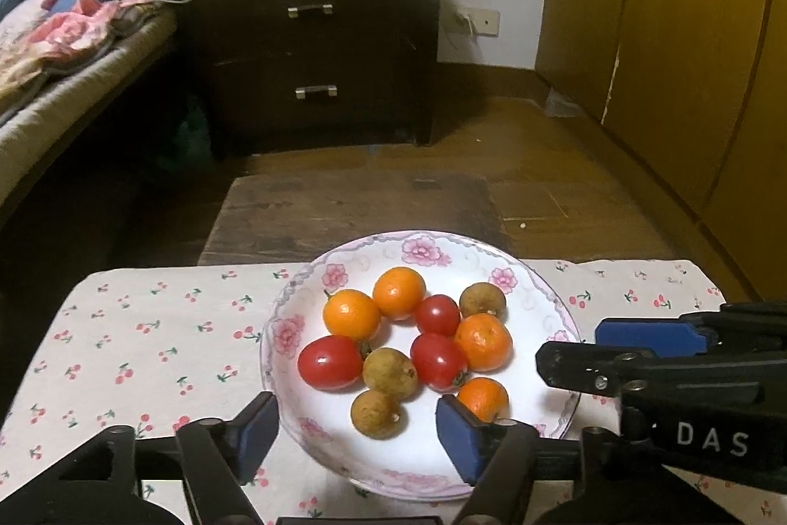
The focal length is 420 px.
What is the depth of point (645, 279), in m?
0.289
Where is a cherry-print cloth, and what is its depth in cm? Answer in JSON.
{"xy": [152, 349], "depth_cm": 26.6}
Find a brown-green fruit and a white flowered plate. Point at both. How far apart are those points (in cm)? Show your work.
Brown-green fruit: pixel (390, 372), depth ≈ 21.8 cm
White flowered plate: pixel (409, 465), depth ≈ 20.1 cm
Difference across the image ≈ 4.7 cm
Depth difference = 21.8 - 20.1 = 1.7 cm
Straight-line distance = √(difference across the image² + depth difference²) = √(4.7² + 1.7²) = 5.0 cm
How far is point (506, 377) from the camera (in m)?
0.239
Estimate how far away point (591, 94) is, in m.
0.886
